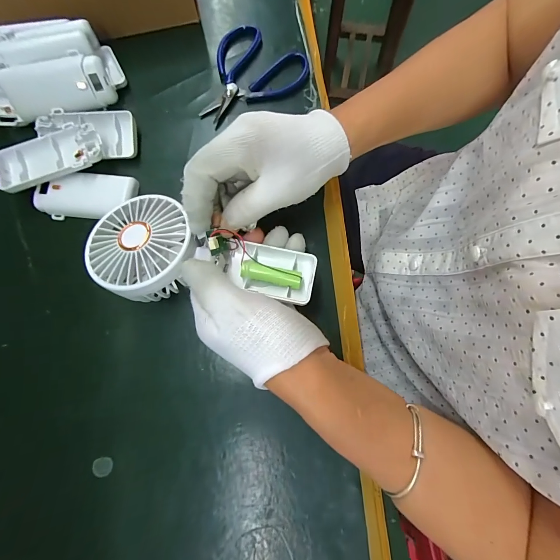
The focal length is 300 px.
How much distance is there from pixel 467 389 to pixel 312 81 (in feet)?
1.089

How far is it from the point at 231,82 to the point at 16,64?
196mm

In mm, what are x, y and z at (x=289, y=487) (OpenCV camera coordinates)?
(8, 172, 245)

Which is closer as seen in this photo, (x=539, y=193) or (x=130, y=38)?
(x=539, y=193)

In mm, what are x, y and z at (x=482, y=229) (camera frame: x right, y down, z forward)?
(158, -40, 231)

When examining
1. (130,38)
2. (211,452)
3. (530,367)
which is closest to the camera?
(530,367)

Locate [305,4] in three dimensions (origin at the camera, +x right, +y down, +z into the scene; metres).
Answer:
(0.029, -0.312, 0.335)

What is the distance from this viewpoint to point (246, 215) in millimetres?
233

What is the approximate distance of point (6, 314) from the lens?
273mm

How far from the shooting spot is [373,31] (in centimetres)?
104.3

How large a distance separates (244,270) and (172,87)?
232 millimetres

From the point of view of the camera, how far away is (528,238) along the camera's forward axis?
184 millimetres

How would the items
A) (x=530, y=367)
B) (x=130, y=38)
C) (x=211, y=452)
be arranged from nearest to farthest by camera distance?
1. (x=530, y=367)
2. (x=211, y=452)
3. (x=130, y=38)

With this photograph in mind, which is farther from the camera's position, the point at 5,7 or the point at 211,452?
the point at 5,7

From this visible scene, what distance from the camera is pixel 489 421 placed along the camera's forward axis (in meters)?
0.216

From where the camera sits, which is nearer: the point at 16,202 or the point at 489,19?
the point at 489,19

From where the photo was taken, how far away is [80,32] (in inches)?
11.27

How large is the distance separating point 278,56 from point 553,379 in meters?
0.368

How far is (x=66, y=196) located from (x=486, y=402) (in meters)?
0.400

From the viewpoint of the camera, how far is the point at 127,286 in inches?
8.62

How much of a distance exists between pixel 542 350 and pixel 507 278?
0.169 feet

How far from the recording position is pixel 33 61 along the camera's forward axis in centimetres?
27.5

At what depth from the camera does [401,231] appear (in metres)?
0.361
